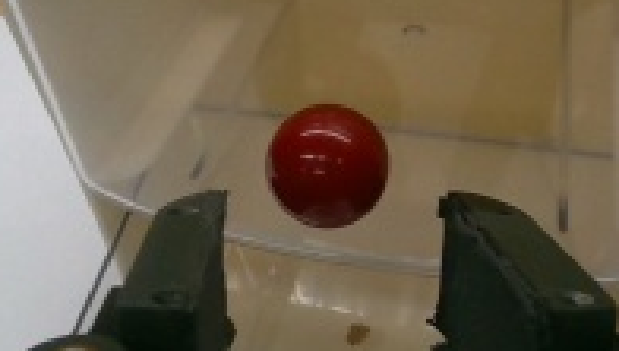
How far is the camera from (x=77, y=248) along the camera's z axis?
0.277 m

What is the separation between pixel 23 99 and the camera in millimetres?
355

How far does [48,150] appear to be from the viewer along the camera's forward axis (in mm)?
323

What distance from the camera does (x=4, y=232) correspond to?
0.286 metres

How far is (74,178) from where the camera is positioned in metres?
0.307

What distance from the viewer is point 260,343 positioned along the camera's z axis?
216 millimetres

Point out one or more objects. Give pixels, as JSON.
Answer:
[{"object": "clear drawer", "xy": [402, 64]}]

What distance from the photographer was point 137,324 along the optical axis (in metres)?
0.073
